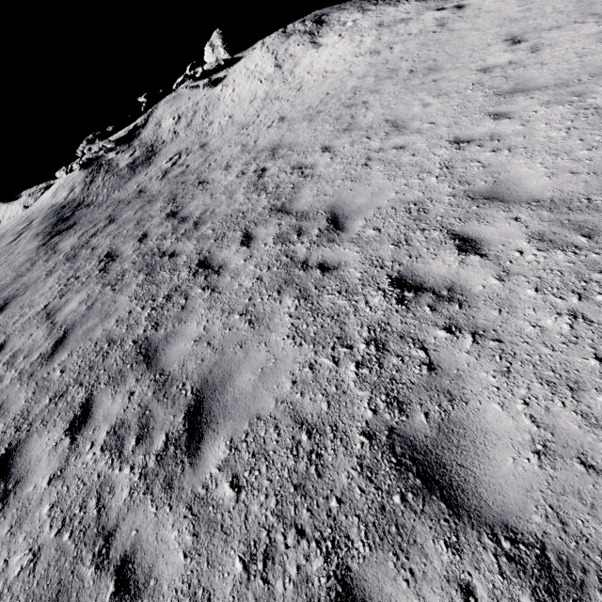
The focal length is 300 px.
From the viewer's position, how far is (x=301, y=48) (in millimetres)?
19656

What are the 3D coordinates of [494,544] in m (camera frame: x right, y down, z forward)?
(1.32, 1.66, 2.05)

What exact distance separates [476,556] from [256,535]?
5.42 ft

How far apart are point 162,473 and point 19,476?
7.14 feet

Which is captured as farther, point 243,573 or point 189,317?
point 189,317

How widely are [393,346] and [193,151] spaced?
15071 mm

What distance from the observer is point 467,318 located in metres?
3.32

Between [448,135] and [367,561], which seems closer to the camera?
[367,561]

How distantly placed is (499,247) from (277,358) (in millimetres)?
3180

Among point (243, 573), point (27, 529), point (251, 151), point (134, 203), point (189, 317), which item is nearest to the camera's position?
point (243, 573)

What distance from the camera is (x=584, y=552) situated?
190 cm

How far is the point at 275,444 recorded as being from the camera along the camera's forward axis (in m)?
3.03

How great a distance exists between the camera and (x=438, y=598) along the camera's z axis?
1963 millimetres

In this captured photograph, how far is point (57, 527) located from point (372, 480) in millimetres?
3302

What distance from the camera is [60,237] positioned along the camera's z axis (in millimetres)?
11672

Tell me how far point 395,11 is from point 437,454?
2328 centimetres

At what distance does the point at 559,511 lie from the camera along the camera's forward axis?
81.0 inches

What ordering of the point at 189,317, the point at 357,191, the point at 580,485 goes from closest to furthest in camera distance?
the point at 580,485 < the point at 189,317 < the point at 357,191

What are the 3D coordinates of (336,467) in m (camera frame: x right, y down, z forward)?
(0.32, 1.50, 2.70)

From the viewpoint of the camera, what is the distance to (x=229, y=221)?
24.3 feet

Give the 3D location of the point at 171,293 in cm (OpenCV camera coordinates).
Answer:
(-250, -14, 581)

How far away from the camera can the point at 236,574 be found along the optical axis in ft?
7.80

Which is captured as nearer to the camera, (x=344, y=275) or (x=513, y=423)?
(x=513, y=423)
